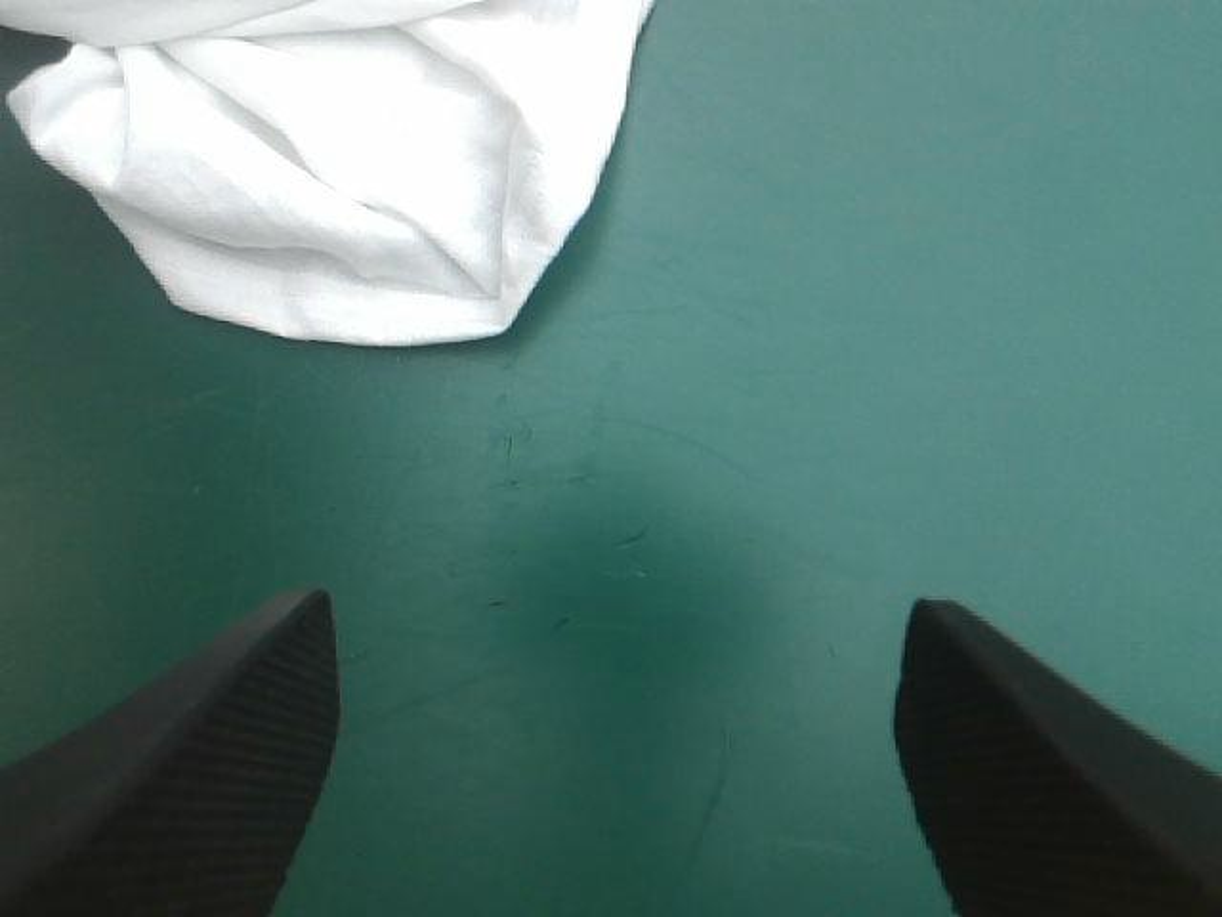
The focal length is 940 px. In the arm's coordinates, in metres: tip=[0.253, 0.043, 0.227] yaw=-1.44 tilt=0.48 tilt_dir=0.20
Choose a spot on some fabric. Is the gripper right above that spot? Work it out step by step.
Fabric: pixel (325, 170)
Spot straight below the gripper: (629, 588)
Gap right in the image ≈ -0.089 m
Gap up in the image ≈ 0.119 m
Image right, in the arm's axes = (cos(yaw), sin(yaw)) = (cos(-1.44), sin(-1.44)) = (0.130, -0.991)
Image up, in the arm's axes = (-sin(yaw), cos(yaw)) = (0.991, 0.130)
Move = gap right × image right + gap up × image up = -0.089 × (0.130, -0.991) + 0.119 × (0.991, 0.130) = (0.106, 0.104) m
New position = tip + move = (0.253, 0.043) + (0.106, 0.104) = (0.359, 0.147) m
Distance to move = √(0.106² + 0.104²) = 0.148 m
Lined up (within 0.02 m)? 0.148 ≥ 0.02, so no
